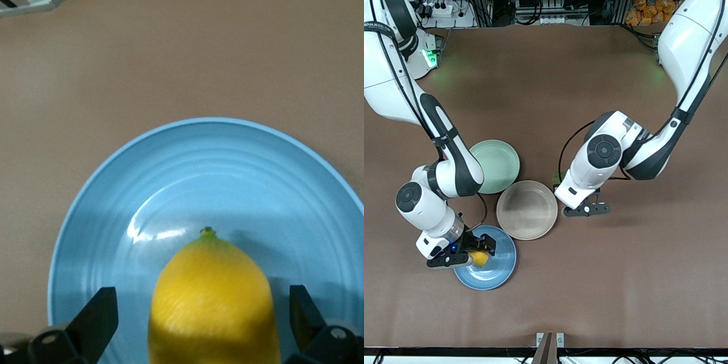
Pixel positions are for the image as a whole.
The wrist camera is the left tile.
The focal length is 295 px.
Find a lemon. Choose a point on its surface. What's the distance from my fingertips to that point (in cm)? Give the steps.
Where the fingertips would meet: at (203, 290), depth ≈ 16.4 cm
Lemon: at (210, 299), depth ≈ 12.0 cm
Forward = object depth − fingertip depth = 12.0 − 16.4 = -4.4 cm
Right of the fingertips ≈ 0.6 cm
Down from the fingertips ≈ -1.2 cm
Straight-line distance = √(forward² + right² + down²) = √((-4.4)² + 0.6² + (-1.2)²) = 4.6 cm
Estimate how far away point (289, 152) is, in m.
0.162
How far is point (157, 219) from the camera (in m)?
0.194
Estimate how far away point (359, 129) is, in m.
0.175
